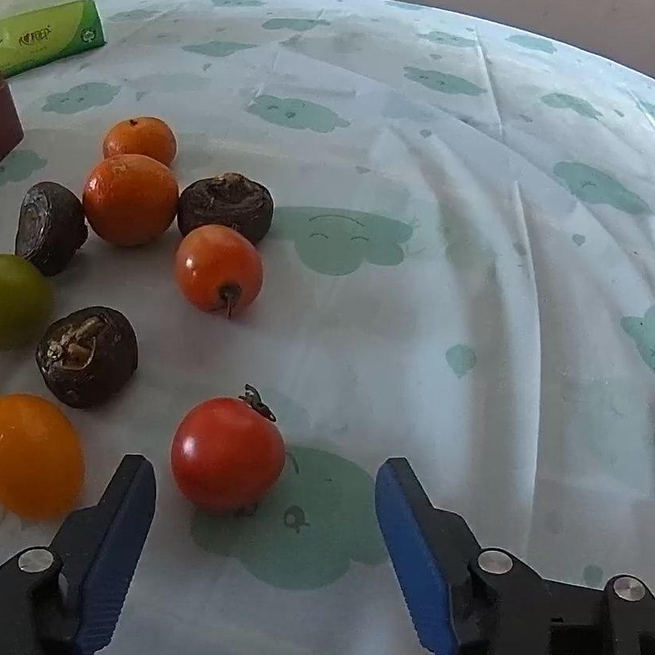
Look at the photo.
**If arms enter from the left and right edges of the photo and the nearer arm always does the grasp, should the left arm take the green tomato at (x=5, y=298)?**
yes

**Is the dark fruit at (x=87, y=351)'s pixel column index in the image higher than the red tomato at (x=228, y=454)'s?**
no

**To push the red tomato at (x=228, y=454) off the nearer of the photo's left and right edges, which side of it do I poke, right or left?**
right

